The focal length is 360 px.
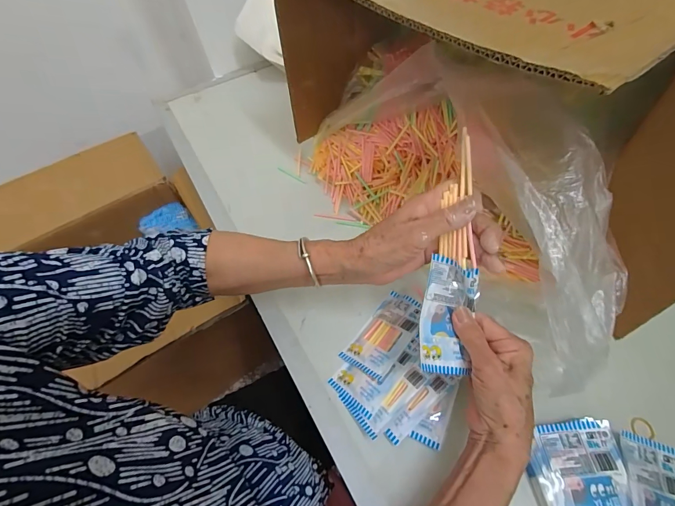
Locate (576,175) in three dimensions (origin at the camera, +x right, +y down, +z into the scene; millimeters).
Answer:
(180, -58, 255)

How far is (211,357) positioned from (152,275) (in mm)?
483

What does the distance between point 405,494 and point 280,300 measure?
0.809ft

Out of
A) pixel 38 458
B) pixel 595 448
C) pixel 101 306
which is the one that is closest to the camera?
pixel 38 458

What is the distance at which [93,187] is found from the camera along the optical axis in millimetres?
747

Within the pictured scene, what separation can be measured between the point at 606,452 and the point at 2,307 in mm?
482

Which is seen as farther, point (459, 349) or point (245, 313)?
point (245, 313)

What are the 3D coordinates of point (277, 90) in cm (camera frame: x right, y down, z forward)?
(-11.8, -32.6, 72.5)

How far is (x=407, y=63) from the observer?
435 millimetres

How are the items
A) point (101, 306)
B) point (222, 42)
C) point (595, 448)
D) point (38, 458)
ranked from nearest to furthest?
point (38, 458)
point (101, 306)
point (595, 448)
point (222, 42)

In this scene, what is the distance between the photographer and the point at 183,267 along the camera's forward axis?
36.2 centimetres

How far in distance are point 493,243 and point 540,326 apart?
0.455 ft

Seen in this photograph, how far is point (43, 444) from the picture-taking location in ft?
0.715

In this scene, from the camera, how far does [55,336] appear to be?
26.2cm

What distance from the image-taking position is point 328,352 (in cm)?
41.9

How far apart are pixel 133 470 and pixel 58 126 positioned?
38.74 inches

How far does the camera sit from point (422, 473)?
0.349 metres

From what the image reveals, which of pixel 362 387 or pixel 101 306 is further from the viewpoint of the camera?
pixel 362 387

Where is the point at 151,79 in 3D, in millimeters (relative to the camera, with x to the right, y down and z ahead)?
(-454, -426, 909)

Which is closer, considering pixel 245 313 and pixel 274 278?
pixel 274 278

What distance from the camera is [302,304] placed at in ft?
1.478

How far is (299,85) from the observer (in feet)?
1.648

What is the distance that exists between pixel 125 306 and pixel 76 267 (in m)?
0.048
